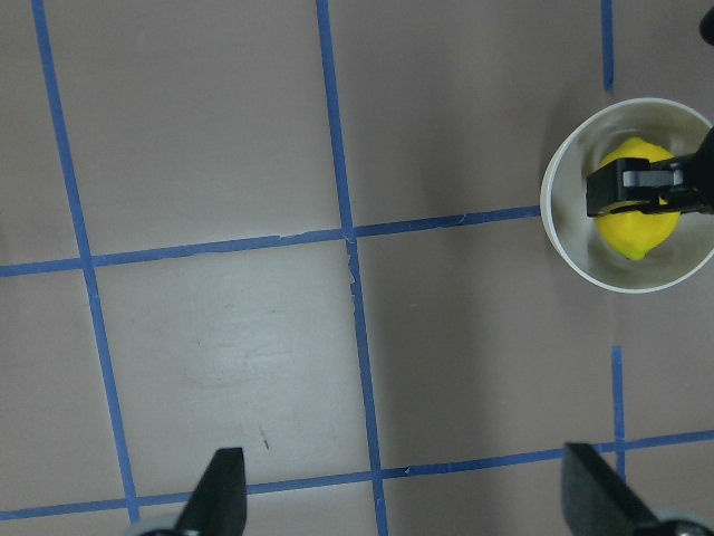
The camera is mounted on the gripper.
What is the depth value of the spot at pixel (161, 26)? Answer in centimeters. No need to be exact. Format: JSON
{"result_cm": 44}
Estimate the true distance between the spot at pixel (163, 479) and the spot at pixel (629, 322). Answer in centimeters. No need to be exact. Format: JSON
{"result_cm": 47}
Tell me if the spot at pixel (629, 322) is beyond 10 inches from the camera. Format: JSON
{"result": true}
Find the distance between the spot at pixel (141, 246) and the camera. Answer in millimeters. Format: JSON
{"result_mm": 468}
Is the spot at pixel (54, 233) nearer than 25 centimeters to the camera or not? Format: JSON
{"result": false}
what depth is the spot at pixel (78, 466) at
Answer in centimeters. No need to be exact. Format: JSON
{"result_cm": 50}
